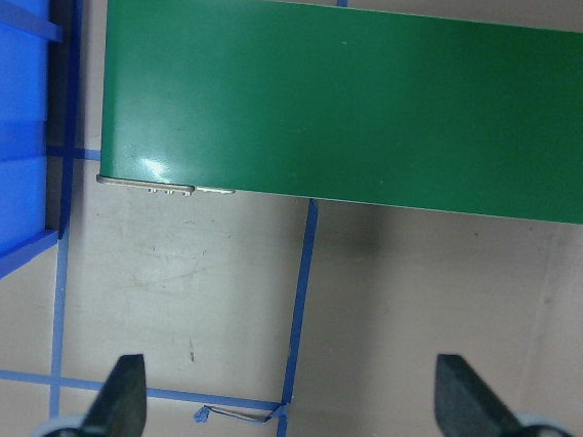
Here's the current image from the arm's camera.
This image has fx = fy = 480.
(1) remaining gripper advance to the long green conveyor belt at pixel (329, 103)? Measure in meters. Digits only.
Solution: 0.233
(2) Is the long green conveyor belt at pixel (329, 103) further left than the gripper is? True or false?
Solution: False.
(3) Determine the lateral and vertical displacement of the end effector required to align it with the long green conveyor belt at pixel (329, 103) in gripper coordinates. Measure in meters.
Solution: 0.043 to the right / 0.103 up
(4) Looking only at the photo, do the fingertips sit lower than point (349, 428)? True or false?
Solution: False.
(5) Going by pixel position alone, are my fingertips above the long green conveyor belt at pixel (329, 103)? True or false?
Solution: False.
